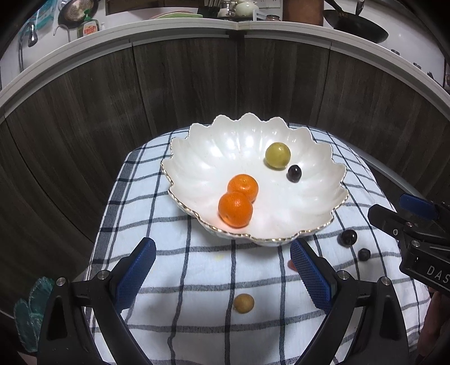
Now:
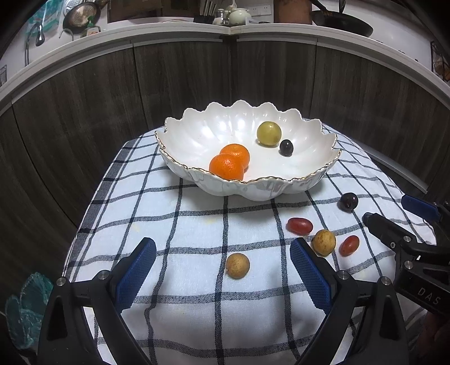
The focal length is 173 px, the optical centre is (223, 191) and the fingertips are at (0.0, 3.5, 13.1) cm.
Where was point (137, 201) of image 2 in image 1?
[147, 232]
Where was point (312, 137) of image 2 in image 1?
[322, 163]
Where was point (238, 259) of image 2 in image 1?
[245, 301]
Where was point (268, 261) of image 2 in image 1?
[269, 298]
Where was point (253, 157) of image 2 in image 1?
[261, 183]
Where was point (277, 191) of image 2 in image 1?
[284, 242]
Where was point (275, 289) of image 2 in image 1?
[273, 321]
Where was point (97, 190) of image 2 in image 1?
[104, 213]
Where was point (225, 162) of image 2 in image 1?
[235, 204]
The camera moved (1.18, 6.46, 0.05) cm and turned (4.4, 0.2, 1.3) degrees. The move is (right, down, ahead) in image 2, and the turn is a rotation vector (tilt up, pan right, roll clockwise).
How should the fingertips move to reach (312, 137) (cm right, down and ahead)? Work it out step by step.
Same point in image 1: (322, 163)
Lens distortion: too large to triangulate
Depth ≈ 27.2 cm
Right of the camera ≈ 16.2 cm
Down from the camera ≈ -9.8 cm
Offset = (right, down, depth) - fingertips = (16.2, -9.8, 27.2) - (0.0, 3.5, 13.1) = (16.2, -13.3, 14.1) cm
Would closing now pinch that exact spot? no
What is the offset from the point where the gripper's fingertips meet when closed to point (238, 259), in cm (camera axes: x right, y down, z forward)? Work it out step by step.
Same point in image 1: (245, 301)
Lens distortion: too large to triangulate
Depth ≈ 14.1 cm
Right of the camera ≈ 1.3 cm
Down from the camera ≈ 5.9 cm
Offset = (right, down, depth) - fingertips = (1.3, 5.9, 14.1) - (0.0, 3.5, 13.1) = (1.3, 2.4, 1.0) cm
Would closing now pinch that exact spot? no
